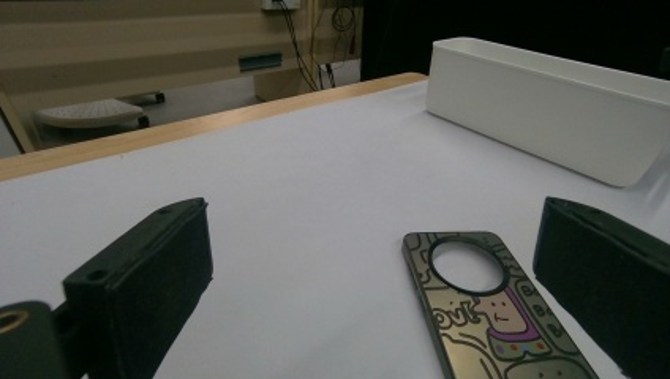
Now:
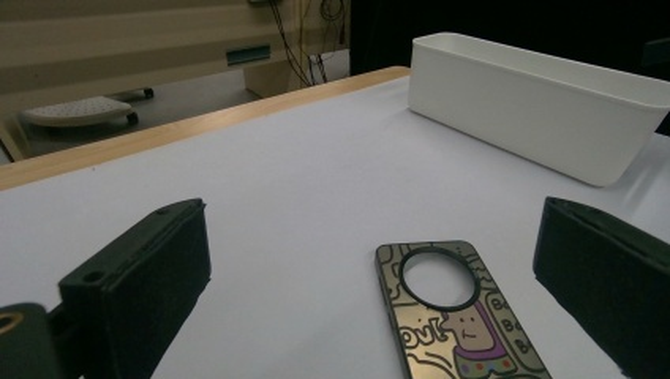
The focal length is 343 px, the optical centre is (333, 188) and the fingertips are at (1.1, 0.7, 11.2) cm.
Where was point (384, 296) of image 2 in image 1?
[414, 280]
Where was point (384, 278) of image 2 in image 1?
[414, 263]
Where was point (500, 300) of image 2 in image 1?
[529, 287]
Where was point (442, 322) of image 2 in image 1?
[473, 306]
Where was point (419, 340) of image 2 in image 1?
[452, 321]
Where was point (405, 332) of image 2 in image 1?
[438, 313]
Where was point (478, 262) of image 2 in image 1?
[505, 252]
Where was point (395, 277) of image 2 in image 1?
[425, 262]
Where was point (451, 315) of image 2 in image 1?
[482, 299]
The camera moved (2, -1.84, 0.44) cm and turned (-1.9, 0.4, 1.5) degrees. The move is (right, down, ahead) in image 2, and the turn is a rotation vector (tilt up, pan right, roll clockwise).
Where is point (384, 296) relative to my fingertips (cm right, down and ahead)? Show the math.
Match in image 1: (414, 280)
Lens distortion: small
With the camera's turn undone = (414, 280) rotated by (1.9, -0.4, -1.5) degrees = (413, 266)
Parallax in y = 266 - 296 = -30 px
Pixels from centre = 266 - 188 = 78 px
Depth = (focal length · move down - pixels from centre · move ahead) / parallax = (343 · (-1.84) - 78 · 0.44) / (-30) = (-631.12 - 34.32) / (-30) = -665.44 / (-30) = 22.2 cm
Right of the camera = (x - centre x) · depth / focal length = (384 - 333) · 22.2 / 343 = 3.3 cm
Down from the camera = (y - centre y) · depth / focal length = (296 - 188) · 22.2 / 343 = 7.0 cm
From the fingertips = (right, down, depth) - fingertips = (3.3, 7.0, 22.2) - (1.1, 0.7, 11.2) = (2.2, 6.3, 11.0) cm
Between the fingers? no
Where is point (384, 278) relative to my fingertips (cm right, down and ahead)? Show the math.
Match in image 1: (414, 263)
Lens distortion: small
With the camera's turn undone = (414, 263) rotated by (1.9, -0.4, -1.5) degrees = (413, 249)
Parallax in x = 413 - 384 = 29 px
Pixels from centre = 413 - 333 = 80 px
Depth = (focal length · move right - pixels from centre · move ahead) / parallax = (343 · 2 - 80 · 0.44) / 29 = (686 - 35.2) / 29 = 650.8 / 29 = 22.4 cm
Right of the camera = (x - centre x) · depth / focal length = (384 - 333) · 22.4 / 343 = 3.3 cm
Down from the camera = (y - centre y) · depth / focal length = (278 - 188) · 22.4 / 343 = 5.9 cm
From the fingertips = (right, down, depth) - fingertips = (3.3, 5.9, 22.4) - (1.1, 0.7, 11.2) = (2.2, 5.2, 11.2) cm
Between the fingers? no
